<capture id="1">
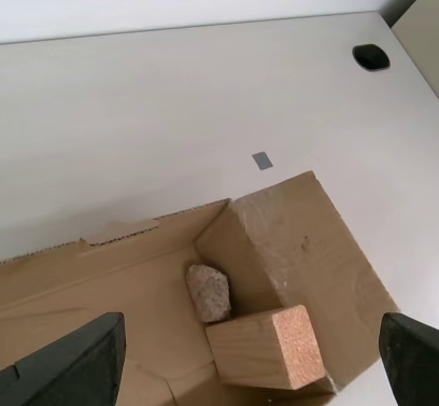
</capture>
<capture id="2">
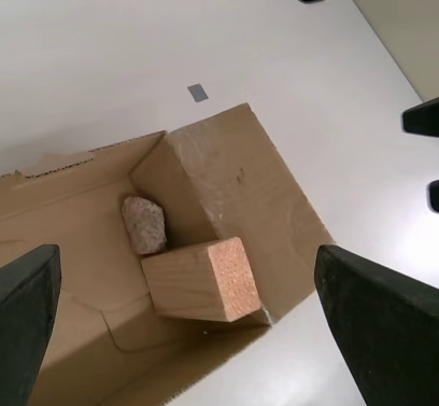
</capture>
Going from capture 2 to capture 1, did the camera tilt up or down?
up
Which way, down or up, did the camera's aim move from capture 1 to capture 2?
down
